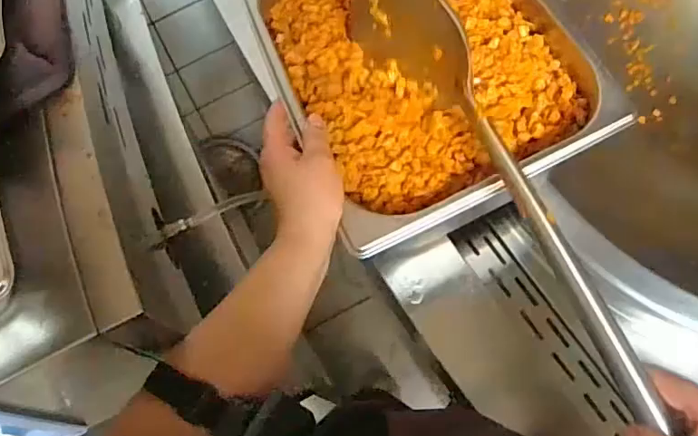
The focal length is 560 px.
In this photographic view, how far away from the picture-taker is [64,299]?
0.998ft

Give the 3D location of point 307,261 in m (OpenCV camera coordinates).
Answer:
(-0.029, 0.031, 0.389)

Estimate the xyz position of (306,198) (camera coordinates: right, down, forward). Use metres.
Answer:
(-0.031, -0.014, 0.403)

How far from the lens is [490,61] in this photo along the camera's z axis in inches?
17.92

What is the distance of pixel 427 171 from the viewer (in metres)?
0.44

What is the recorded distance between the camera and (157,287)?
16.20 inches

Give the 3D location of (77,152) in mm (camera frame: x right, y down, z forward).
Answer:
(-186, -39, 344)

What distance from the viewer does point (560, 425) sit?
528 millimetres

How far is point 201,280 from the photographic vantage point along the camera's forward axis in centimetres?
58.1

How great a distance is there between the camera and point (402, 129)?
0.46 metres

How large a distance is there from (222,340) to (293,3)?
0.35m

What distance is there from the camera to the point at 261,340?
35.4 cm

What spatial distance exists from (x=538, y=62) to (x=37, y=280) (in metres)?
0.44

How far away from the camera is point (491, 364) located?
1.844 ft
